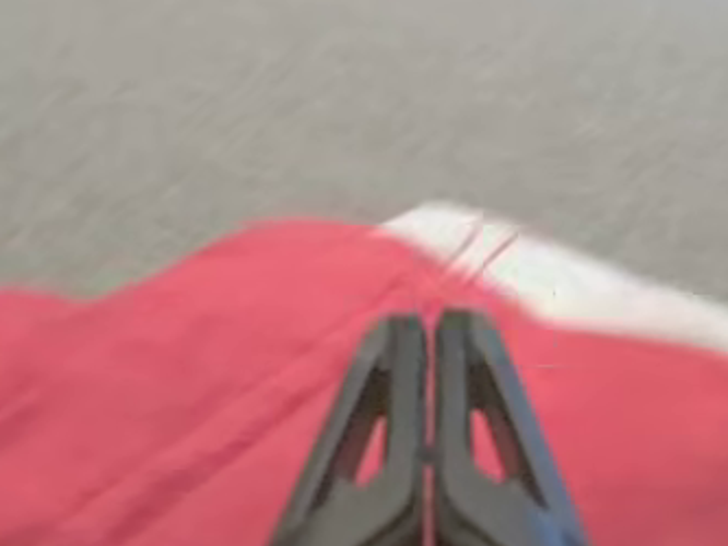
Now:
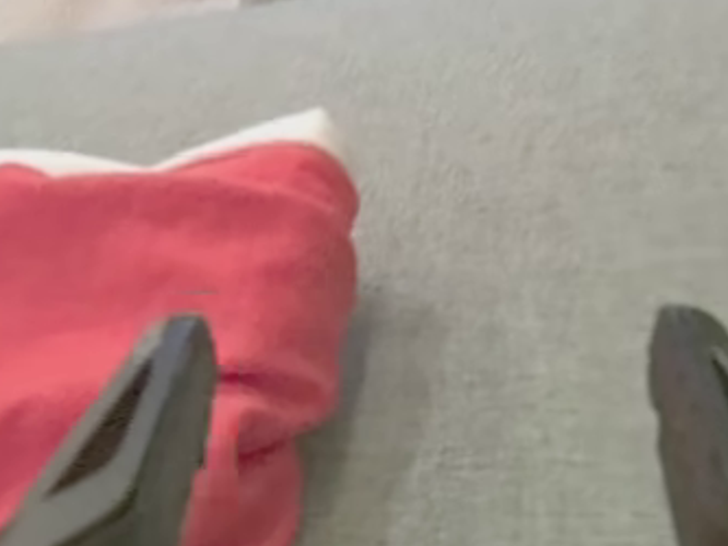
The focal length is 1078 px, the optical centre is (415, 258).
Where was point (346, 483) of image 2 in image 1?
out of view
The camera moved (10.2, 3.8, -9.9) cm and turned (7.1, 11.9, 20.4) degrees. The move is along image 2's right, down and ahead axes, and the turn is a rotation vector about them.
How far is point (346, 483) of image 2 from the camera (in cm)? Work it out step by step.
Match in image 1: out of view, so can't triangulate
Depth by eye ≈ 18.5 cm
